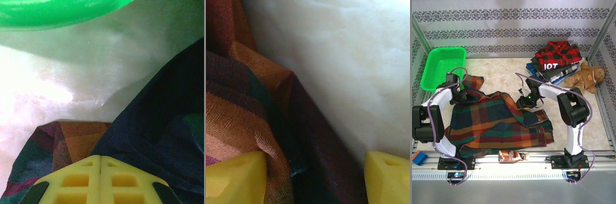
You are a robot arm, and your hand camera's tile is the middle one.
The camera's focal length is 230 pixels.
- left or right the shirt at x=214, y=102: Left.
